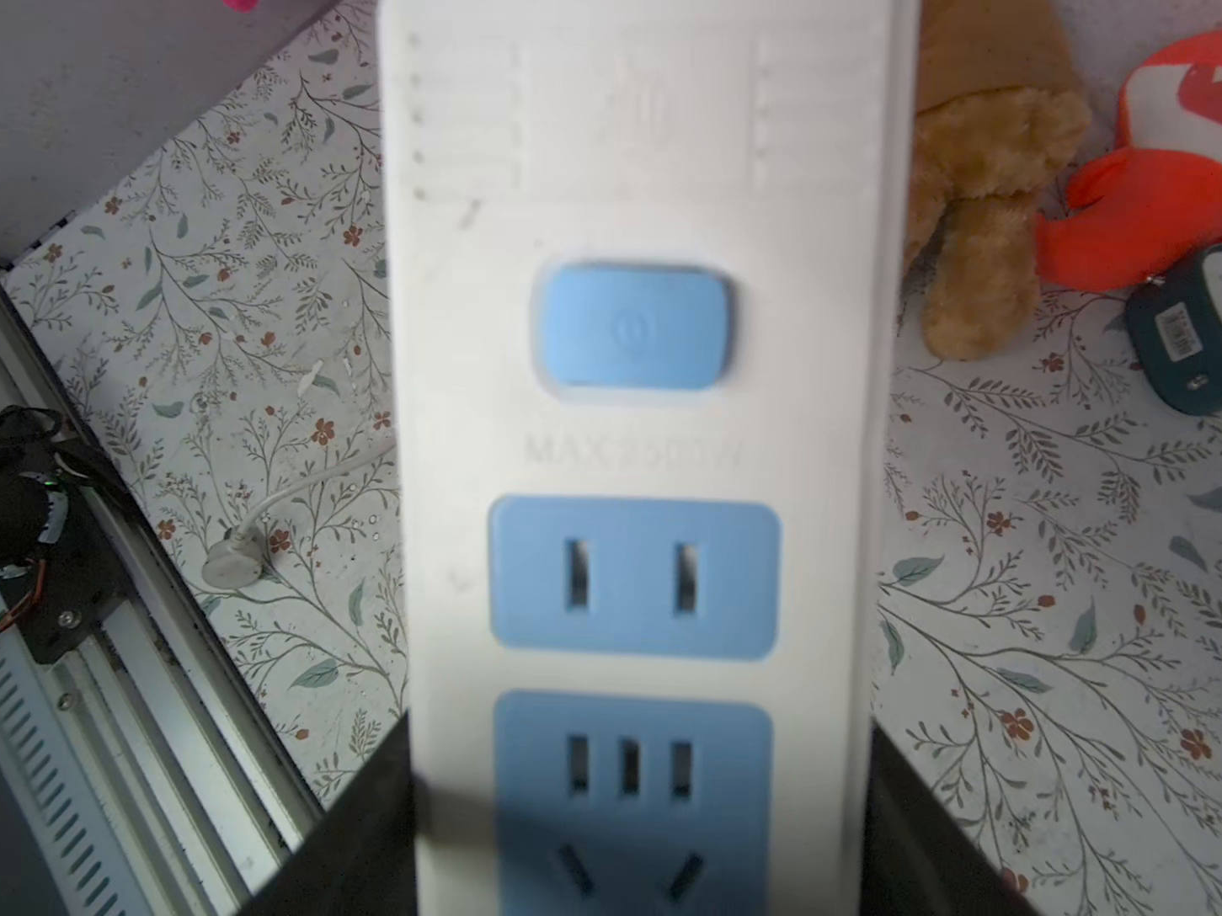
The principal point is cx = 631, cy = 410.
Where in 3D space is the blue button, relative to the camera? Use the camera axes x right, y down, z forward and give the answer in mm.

(0, -7, 57)

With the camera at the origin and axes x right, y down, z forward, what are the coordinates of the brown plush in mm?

(220, -160, 337)

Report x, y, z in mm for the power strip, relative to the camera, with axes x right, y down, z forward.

(1, -26, 56)

